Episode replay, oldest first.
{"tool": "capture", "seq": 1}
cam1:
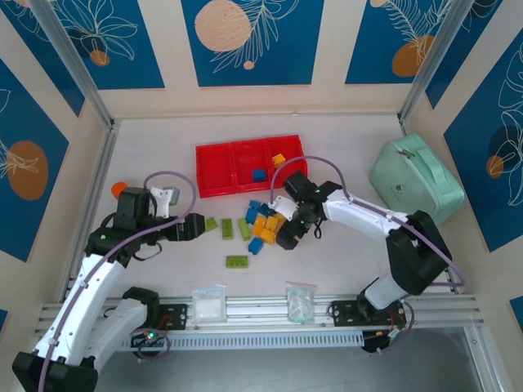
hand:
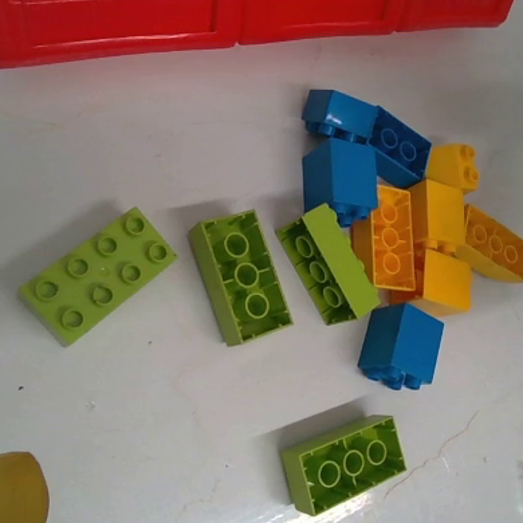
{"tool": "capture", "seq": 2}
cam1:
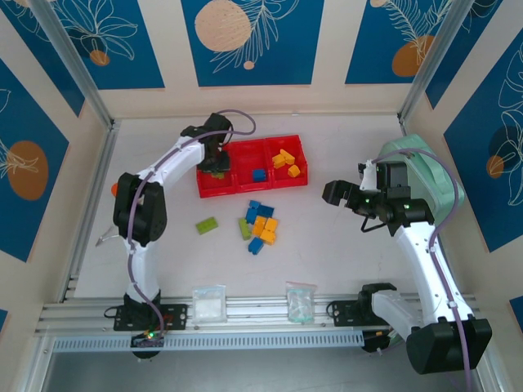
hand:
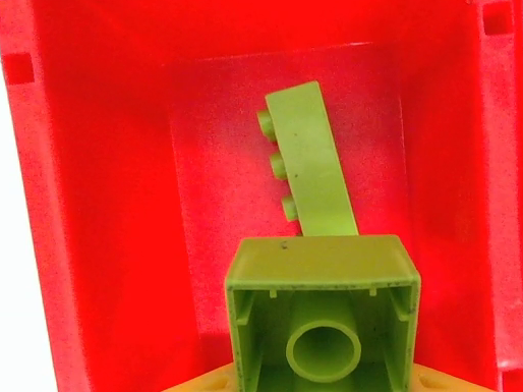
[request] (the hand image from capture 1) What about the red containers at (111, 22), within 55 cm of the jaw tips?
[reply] yes
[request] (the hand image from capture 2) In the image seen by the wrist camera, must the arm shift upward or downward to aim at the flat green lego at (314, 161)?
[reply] Shift up.
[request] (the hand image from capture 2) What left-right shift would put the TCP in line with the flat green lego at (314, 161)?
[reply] Just about 0.4 cm left.
